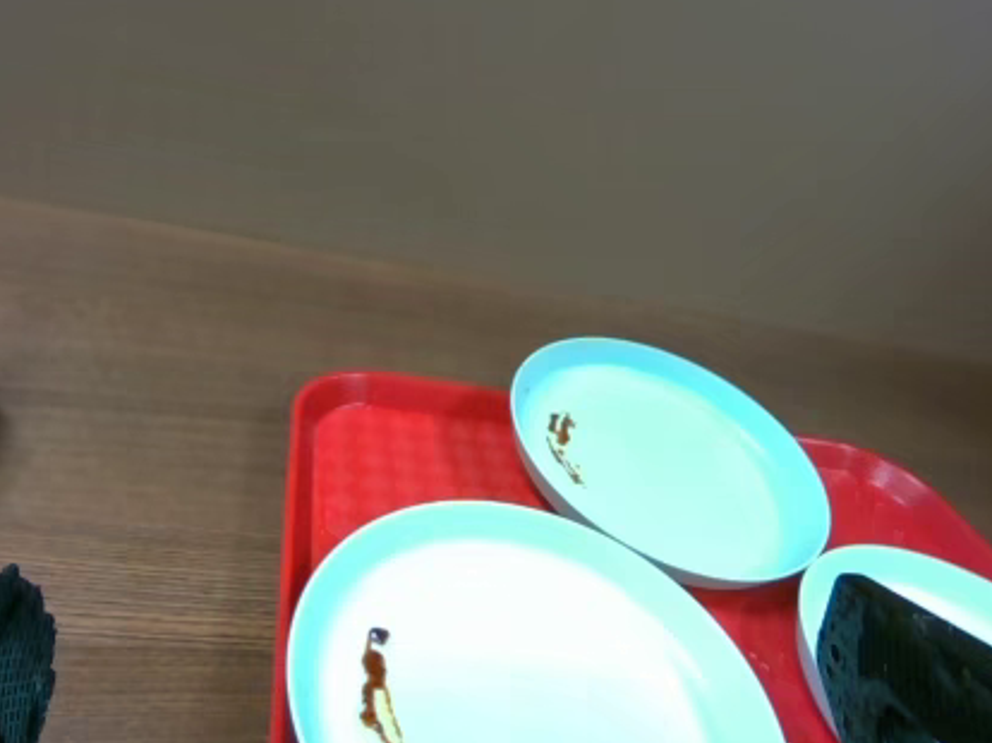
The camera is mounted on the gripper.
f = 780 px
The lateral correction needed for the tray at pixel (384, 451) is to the left.
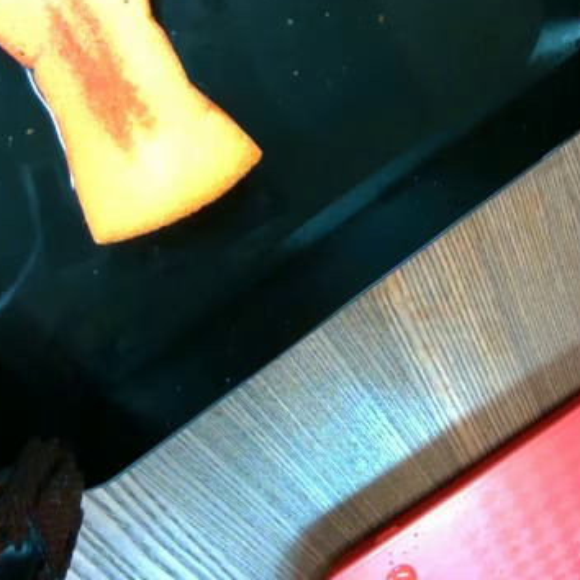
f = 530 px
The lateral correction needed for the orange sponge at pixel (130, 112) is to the left.
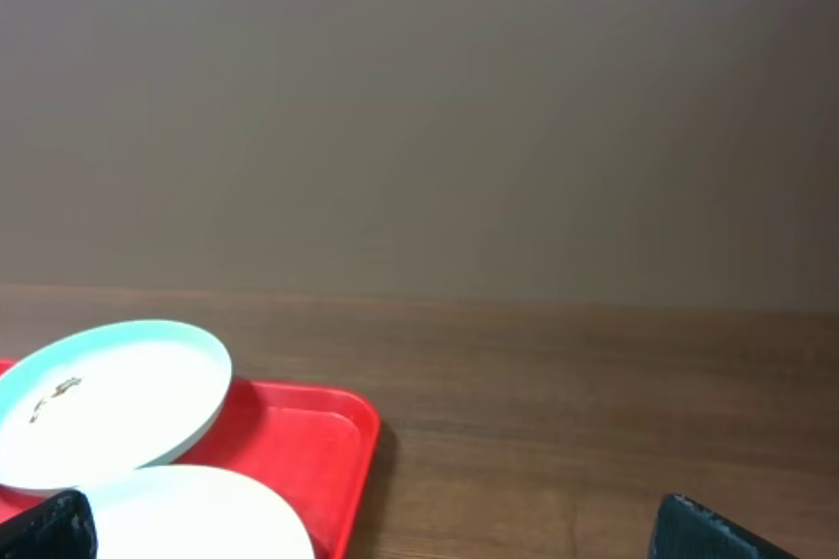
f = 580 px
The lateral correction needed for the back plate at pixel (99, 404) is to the left.
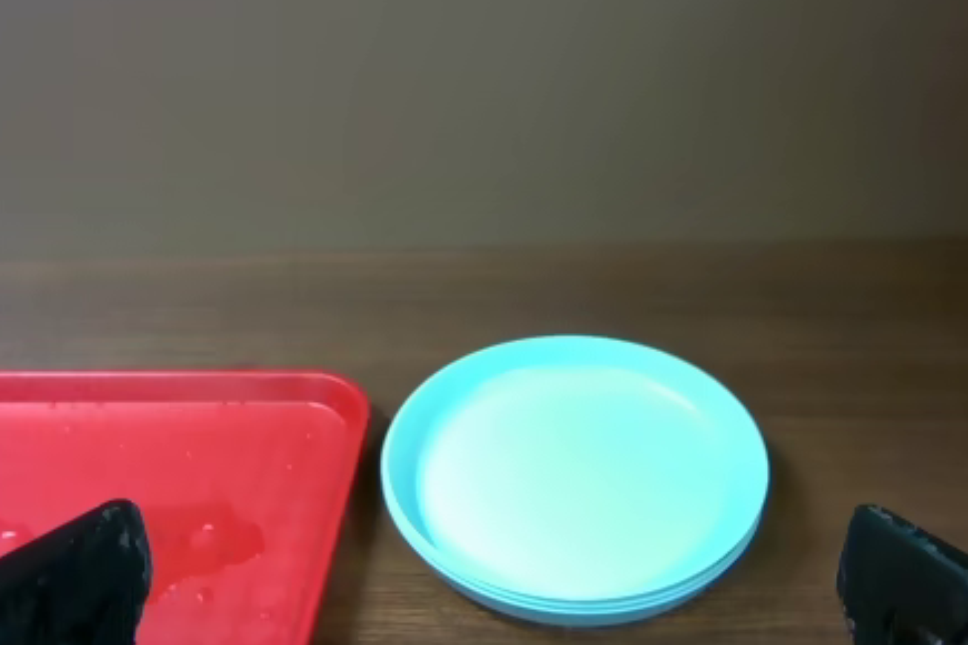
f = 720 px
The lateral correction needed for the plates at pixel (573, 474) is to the right.
